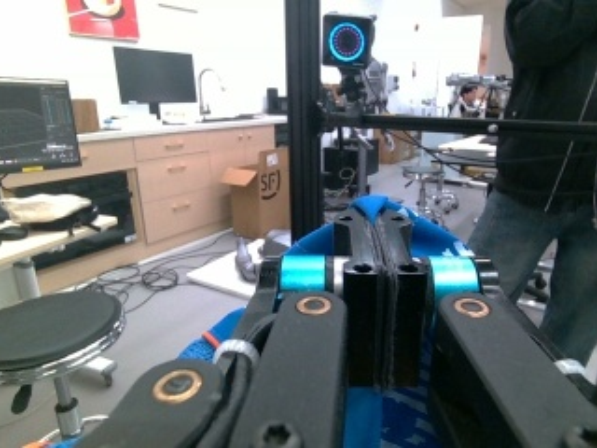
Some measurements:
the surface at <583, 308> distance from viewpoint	1.082 metres
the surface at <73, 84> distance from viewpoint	2.765 metres
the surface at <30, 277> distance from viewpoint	1.638 metres
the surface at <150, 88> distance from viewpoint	3.063 metres
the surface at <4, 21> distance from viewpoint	2.445 metres
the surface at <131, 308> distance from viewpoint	2.125 metres
